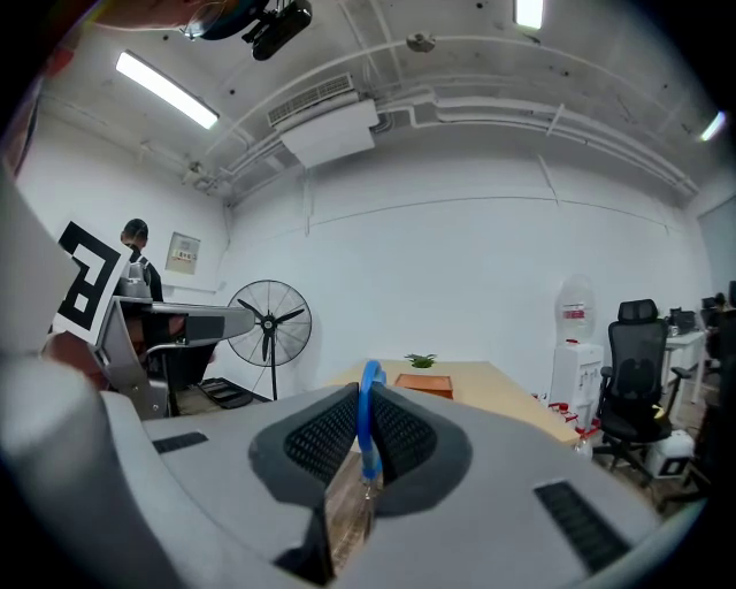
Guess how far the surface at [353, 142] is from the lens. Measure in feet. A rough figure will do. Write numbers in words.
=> Four feet
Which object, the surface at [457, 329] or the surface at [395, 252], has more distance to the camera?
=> The surface at [395, 252]
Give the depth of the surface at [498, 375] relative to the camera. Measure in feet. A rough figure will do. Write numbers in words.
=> Three feet
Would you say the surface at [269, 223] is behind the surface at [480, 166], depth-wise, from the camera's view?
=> Yes
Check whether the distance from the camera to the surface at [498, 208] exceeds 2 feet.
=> Yes
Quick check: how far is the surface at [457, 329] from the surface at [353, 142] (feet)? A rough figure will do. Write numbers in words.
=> Six feet
